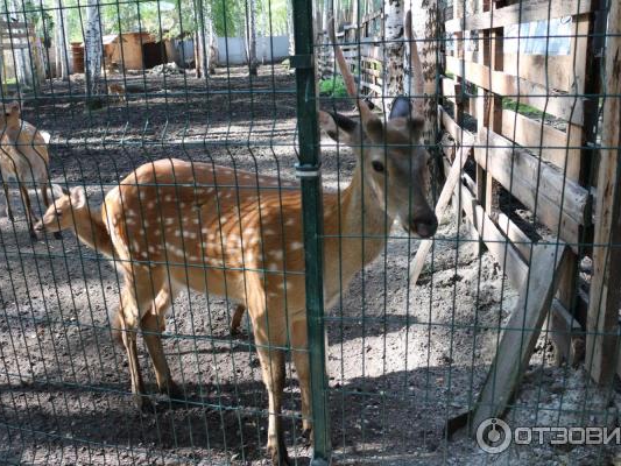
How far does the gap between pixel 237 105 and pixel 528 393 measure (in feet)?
44.2

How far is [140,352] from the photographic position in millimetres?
4718

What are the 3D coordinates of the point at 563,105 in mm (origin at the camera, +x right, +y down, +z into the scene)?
(1434, -724, 3574)

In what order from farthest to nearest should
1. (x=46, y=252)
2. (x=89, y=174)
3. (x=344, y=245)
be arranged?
(x=89, y=174) → (x=46, y=252) → (x=344, y=245)

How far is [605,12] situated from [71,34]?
46.0 meters

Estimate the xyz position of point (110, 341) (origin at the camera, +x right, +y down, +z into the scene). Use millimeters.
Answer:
(-1562, 849, 4851)

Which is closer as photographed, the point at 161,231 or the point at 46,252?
the point at 161,231

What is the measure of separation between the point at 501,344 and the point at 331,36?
6.26ft

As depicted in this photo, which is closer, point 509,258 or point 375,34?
point 509,258

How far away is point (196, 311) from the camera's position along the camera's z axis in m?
5.30

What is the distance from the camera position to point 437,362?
4.16 m

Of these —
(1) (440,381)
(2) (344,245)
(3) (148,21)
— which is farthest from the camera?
(3) (148,21)

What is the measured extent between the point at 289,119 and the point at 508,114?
908 centimetres

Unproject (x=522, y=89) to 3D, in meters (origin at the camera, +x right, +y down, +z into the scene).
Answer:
(1.47, -1.00, 4.36)

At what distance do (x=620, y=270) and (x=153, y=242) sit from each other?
2581mm

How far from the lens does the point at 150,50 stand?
35.6 meters

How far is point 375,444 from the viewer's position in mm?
3510

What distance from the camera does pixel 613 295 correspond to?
304 cm

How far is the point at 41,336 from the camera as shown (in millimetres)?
4931

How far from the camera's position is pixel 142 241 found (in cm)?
385

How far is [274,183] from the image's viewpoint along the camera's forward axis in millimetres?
3688

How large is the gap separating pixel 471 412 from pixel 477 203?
9.42ft

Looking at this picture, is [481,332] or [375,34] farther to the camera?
[375,34]
